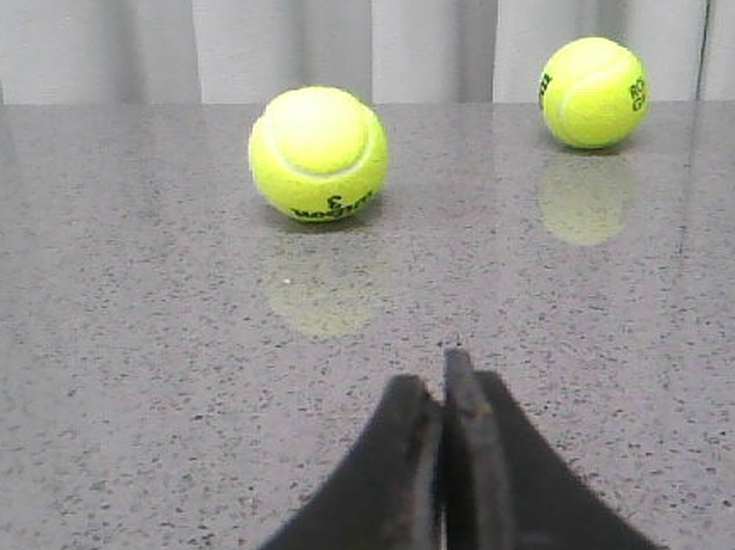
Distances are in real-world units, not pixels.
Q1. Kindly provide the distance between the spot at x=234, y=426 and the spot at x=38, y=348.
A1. 4 inches

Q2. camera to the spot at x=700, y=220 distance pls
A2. 16 inches

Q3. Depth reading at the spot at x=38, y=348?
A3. 13 inches

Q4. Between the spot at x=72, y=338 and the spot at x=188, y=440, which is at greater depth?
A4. the spot at x=72, y=338

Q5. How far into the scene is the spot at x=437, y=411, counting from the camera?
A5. 5 inches

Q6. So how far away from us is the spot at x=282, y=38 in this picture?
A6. 25 inches

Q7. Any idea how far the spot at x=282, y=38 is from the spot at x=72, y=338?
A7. 15 inches

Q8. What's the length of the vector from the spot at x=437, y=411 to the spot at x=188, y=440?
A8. 6 inches

